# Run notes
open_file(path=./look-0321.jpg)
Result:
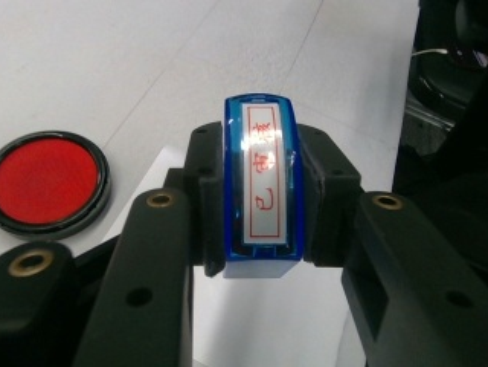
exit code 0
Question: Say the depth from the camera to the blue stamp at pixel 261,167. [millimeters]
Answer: 95 mm

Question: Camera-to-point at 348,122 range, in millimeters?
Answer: 276 mm

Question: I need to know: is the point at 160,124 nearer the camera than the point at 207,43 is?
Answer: yes

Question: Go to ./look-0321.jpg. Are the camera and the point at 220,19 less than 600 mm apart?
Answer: yes

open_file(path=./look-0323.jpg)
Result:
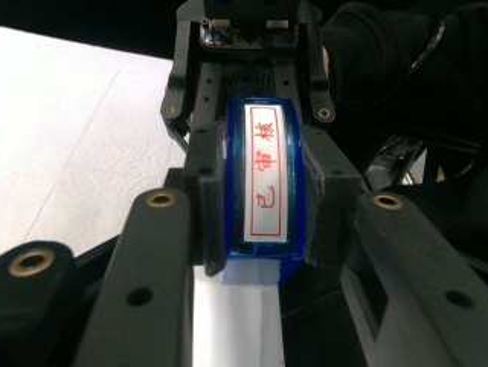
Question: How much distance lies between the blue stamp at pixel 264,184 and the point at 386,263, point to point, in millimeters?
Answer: 40 mm

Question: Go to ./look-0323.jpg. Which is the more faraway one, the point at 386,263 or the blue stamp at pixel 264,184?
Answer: the blue stamp at pixel 264,184

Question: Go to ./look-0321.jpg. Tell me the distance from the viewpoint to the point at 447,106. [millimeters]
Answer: 715 mm

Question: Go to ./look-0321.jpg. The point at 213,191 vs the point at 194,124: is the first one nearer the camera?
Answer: yes

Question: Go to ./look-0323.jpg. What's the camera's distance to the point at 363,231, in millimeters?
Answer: 77 mm

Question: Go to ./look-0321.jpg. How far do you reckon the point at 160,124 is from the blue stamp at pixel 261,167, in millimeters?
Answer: 158 mm

